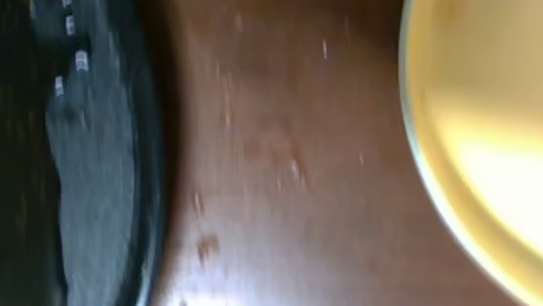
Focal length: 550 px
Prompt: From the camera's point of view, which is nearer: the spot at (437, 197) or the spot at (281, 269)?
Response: The closer one is the spot at (437, 197).

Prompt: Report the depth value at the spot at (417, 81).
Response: The camera is 18.1 cm from the spot at (417, 81).

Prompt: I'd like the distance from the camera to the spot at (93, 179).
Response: Roughly 20.3 cm.

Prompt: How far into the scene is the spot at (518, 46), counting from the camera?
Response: Somewhere near 19.2 cm.

